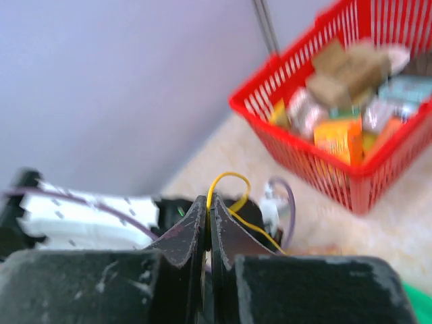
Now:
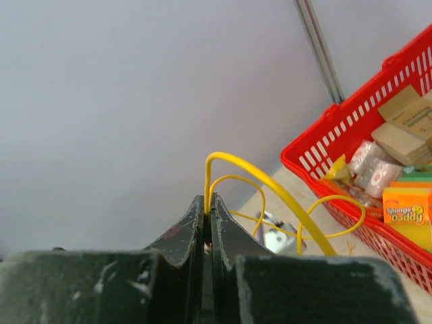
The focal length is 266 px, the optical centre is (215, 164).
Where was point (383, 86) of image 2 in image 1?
[314, 39]
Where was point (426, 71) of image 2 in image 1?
[348, 26]
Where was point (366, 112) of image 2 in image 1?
[301, 61]
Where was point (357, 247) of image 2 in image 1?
[294, 182]
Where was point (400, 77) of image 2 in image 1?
[329, 31]
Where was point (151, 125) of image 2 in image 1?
[95, 75]
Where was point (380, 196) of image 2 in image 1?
[312, 135]
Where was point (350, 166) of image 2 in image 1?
[288, 111]
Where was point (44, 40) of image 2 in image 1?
out of view
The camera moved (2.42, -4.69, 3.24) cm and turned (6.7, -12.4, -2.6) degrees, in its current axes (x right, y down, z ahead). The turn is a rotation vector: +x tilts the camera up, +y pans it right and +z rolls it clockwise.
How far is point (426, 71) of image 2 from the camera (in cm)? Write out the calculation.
In image 1: (348, 26)
Lens distortion: small
Without the rotation = (348, 26) rotated by (-6.7, 12.4, 2.6) degrees = (426, 55)
Shift in y = 55 − 71 = -16 px
Pixels from centre = 55 − 164 = -109 px
Depth = (focal length × move down − pixels from centre × move ahead) ÷ shift = (266 × (-4.69) − (-109) × 3.24) ÷ (-16) = (-1247.54 − (-353.16)) ÷ (-16) = -894.38 ÷ (-16) = 55.9 cm
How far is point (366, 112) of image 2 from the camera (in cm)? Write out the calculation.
In image 1: (301, 61)
Lens distortion: small
Without the rotation = (301, 61) rotated by (-6.7, 12.4, 2.6) degrees = (370, 93)
Shift in y = 93 − 112 = -19 px
Pixels from centre = 93 − 164 = -71 px
Depth = (focal length × move down − pixels from centre × move ahead) ÷ shift = (266 × (-4.69) − (-71) × 3.24) ÷ (-19) = (-1247.54 − (-230.04)) ÷ (-19) = -1017.5 ÷ (-19) = 53.6 cm
